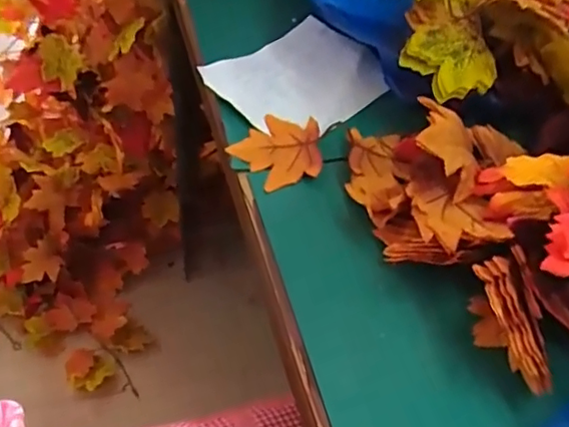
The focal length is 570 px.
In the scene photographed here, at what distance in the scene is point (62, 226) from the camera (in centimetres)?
111.6

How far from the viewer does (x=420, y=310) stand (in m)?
0.419

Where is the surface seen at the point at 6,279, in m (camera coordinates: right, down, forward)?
(-0.538, 0.127, 1.092)

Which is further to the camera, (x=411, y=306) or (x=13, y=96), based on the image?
(x=13, y=96)

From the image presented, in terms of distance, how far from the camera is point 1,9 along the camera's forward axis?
109.9 centimetres

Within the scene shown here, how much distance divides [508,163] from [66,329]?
0.997 m

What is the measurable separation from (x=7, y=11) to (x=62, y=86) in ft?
0.728

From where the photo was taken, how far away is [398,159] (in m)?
0.506

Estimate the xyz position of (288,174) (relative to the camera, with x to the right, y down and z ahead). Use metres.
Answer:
(0.003, -0.033, 0.496)

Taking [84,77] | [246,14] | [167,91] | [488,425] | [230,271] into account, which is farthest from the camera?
[230,271]

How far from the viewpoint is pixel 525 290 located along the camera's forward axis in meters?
0.378

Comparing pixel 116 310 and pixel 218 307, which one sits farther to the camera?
pixel 218 307

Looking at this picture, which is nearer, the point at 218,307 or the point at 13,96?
the point at 13,96

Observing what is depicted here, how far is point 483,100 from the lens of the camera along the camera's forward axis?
0.543 metres

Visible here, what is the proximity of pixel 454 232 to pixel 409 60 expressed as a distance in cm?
17.5

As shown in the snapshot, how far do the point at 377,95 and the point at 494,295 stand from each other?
0.951 ft

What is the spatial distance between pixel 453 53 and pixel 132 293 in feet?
3.330

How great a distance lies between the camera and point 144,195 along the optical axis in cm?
121.7

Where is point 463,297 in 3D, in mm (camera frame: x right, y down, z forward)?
(132, 62, 428)

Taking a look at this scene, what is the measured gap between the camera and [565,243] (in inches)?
13.67

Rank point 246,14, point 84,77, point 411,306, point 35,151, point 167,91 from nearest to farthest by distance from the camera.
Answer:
point 411,306 < point 246,14 < point 167,91 < point 84,77 < point 35,151

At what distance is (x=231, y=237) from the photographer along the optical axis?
130.0 centimetres

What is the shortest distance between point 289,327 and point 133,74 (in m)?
0.678
